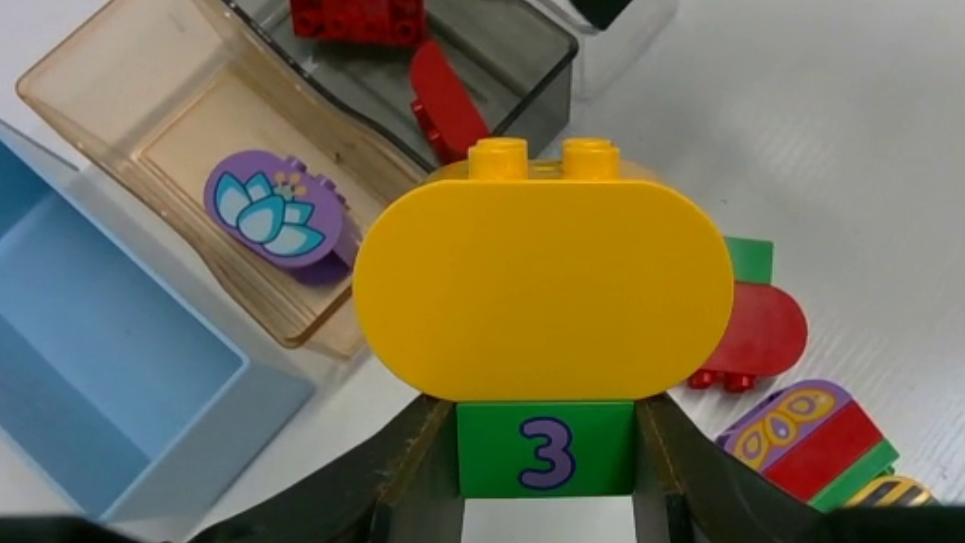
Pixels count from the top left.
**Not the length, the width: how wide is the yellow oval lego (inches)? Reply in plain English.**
That'd be about 1.6 inches.

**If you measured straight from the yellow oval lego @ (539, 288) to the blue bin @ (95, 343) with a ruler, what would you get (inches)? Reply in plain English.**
I get 11.5 inches.

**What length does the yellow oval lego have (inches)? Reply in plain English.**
2.4 inches, roughly.

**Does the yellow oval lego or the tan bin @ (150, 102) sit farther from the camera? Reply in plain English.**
That would be the tan bin.

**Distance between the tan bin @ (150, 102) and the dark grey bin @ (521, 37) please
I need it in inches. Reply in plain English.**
I'd say 7.0 inches.

